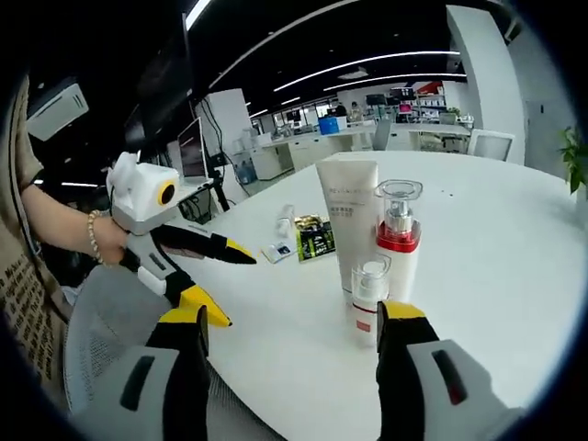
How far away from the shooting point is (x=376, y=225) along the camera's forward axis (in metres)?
0.160

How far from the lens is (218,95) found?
357.8 centimetres

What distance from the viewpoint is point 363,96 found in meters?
4.387

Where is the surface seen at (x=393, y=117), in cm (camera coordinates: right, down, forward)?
(247.5, -252.2, 376.3)

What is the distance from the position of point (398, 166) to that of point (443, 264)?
0.569m

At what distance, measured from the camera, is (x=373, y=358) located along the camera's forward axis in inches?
6.19

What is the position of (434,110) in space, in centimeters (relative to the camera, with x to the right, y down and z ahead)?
(363.4, -281.3, 335.1)

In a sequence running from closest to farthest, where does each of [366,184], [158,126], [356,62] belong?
[366,184] → [158,126] → [356,62]

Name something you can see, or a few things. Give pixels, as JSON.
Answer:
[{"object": "bench", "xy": [514, 276]}]

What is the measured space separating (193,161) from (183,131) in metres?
0.181

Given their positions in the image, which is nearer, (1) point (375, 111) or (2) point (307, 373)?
(2) point (307, 373)

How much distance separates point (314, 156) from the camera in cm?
275.7

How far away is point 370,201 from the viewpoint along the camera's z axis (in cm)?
15.3

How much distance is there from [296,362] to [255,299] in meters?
0.133

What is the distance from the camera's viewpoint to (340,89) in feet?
15.145

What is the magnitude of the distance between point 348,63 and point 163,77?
15.986 feet

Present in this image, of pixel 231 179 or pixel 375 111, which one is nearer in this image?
pixel 231 179

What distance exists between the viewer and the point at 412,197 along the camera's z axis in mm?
119
